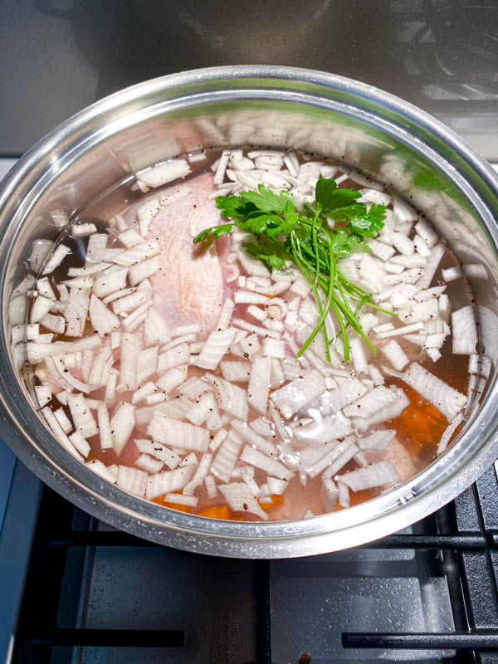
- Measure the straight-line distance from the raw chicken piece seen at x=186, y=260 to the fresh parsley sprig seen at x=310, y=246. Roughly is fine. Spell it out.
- sixty-eight millimetres
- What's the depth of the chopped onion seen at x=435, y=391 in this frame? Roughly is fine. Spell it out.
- three hundred sixty-four millimetres
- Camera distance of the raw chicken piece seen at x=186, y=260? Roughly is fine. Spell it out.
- three hundred eighty-seven millimetres
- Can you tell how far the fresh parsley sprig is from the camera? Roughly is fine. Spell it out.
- three hundred seventy-five millimetres
